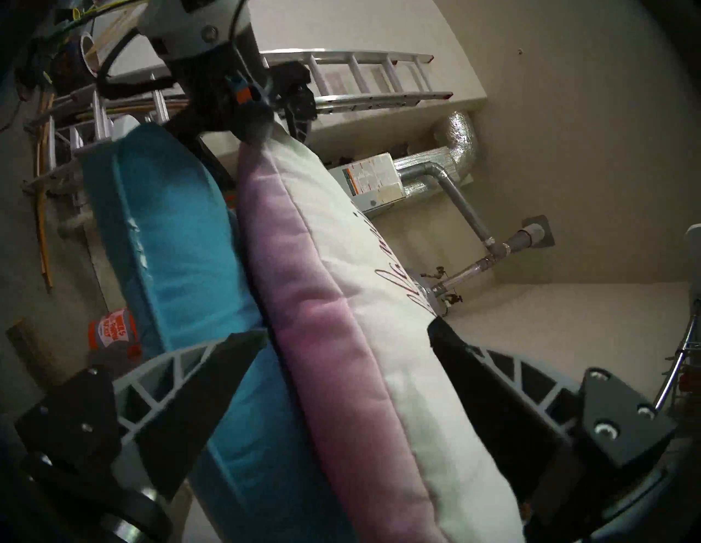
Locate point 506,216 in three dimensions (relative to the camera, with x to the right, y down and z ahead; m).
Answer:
(1.532, -0.484, 2.422)

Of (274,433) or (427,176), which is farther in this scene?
(427,176)

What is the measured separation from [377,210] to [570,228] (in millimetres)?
1565

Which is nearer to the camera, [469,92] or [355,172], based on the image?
[355,172]

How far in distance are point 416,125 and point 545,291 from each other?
182.7 centimetres

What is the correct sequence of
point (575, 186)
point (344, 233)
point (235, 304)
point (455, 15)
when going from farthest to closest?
point (455, 15) → point (575, 186) → point (344, 233) → point (235, 304)

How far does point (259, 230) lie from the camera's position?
212 millimetres

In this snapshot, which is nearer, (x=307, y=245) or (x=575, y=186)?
(x=307, y=245)

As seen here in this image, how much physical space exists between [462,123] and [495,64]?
55.1 cm

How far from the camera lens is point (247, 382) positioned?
0.154m

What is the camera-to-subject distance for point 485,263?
222.6 centimetres

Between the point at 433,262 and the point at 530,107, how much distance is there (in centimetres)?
158.2

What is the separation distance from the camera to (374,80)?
175.1cm

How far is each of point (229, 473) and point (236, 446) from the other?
1.6 cm

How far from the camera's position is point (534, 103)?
1.732 metres

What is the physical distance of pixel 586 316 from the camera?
1.501 meters

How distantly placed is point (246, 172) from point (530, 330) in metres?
2.071

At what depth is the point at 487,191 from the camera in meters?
2.503

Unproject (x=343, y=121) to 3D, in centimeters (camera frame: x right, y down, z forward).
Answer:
(-1.9, -95.1, 167.9)

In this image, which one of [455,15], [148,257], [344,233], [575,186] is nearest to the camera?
[148,257]

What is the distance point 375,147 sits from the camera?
2.354 metres

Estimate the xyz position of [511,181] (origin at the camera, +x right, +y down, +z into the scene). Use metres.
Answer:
(1.474, -0.760, 2.226)

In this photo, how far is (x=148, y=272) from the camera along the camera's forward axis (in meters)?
0.145
